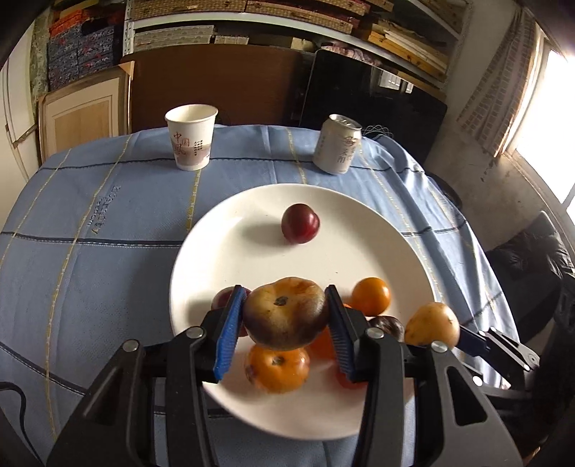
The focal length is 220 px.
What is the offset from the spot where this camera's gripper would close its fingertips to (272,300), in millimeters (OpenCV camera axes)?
(-6, -3, -24)

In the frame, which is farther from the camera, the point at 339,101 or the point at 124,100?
the point at 339,101

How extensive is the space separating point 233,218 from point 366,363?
18.3cm

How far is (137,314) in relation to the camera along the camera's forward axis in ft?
0.517

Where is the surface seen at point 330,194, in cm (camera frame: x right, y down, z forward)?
(5.6, -5.2, 26.2)

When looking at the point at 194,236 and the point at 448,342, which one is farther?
the point at 194,236

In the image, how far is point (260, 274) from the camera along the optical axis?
0.208 m

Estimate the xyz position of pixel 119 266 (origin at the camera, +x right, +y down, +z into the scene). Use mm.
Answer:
(-170, 30, 180)

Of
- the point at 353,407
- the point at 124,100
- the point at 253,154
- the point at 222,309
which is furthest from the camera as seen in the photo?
the point at 124,100

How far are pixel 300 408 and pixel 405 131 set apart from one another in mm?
1453

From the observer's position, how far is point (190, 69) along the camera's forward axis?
0.737m

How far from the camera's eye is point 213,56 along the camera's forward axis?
72.3 centimetres

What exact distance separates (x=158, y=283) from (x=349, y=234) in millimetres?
218

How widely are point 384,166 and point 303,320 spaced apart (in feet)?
1.388

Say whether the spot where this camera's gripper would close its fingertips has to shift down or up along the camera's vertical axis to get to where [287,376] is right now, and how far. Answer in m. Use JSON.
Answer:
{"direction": "down", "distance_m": 0.054}

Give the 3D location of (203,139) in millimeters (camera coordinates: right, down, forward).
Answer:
(-110, -132, 267)

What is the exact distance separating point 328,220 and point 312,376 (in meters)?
0.175

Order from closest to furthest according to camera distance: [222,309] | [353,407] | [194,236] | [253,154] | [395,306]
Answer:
[222,309] < [353,407] < [194,236] < [395,306] < [253,154]

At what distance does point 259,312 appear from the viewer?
101 mm

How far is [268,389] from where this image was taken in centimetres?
11.9

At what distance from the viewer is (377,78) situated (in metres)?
0.851

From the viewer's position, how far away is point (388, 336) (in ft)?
0.237

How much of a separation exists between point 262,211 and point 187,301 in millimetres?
127

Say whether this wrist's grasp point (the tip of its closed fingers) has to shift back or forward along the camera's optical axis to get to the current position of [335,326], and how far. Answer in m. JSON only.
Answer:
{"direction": "back", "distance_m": 0.036}

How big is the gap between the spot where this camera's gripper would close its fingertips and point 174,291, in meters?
0.084

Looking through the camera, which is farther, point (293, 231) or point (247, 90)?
point (247, 90)

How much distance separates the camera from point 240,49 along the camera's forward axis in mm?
727
